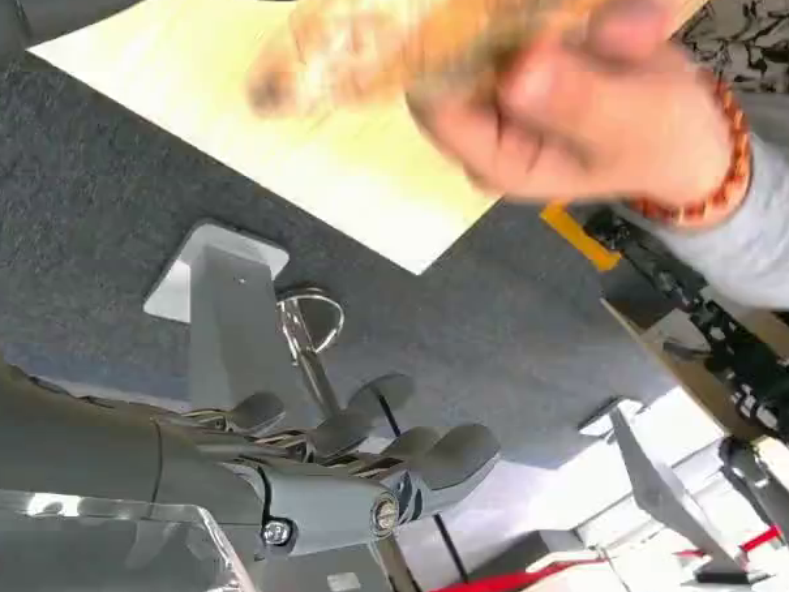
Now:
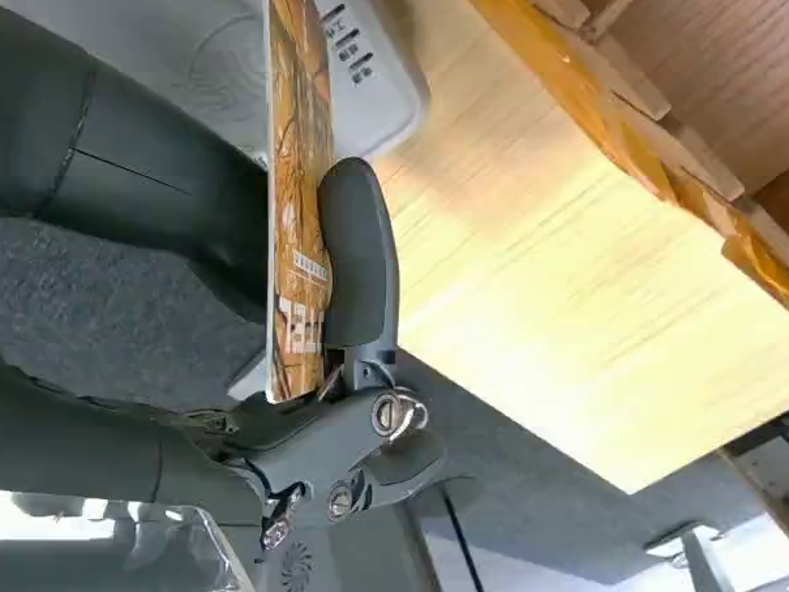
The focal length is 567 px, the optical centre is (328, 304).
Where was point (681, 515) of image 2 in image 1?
[605, 393]
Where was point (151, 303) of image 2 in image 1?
[47, 224]
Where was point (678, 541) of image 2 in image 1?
[607, 418]
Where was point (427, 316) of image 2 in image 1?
[132, 69]
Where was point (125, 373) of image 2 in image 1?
[37, 301]
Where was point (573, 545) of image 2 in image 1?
[511, 434]
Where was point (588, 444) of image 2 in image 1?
[350, 214]
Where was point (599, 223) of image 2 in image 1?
out of view
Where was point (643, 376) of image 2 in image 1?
[366, 136]
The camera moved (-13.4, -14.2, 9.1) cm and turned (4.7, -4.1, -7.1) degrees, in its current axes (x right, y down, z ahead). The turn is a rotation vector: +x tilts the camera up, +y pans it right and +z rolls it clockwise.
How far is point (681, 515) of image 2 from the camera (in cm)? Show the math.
Match in image 1: (605, 393)
Lens distortion: small
Corrected for the turn = (605, 393) rotated by (-4.7, 4.1, 7.1) degrees = (646, 484)
Parallax in x = 646 − 681 = -35 px
Pixels from centre = 646 − 328 = 318 px
Depth = (focal length × move right − pixels from centre × move ahead) / parallax = (567 × (-13.4) − 318 × 9.1) / (-35) = (-7597.8 − 2893.8) / (-35) = -10491.6 / (-35) = 299.8 cm
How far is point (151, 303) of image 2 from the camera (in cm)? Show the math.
Match in image 1: (47, 224)
Lens distortion: small
Corrected for the turn = (47, 224) rotated by (-4.7, 4.1, 7.1) degrees = (107, 242)
Parallax in y = 242 − 303 = -61 px
Pixels from centre = 242 − 304 = -62 px
Depth = (focal length × move down − pixels from centre × move ahead) / parallax = (567 × (-14.2) − (-62) × 9.1) / (-61) = (-8051.4 − (-564.2)) / (-61) = -7487.2 / (-61) = 122.7 cm
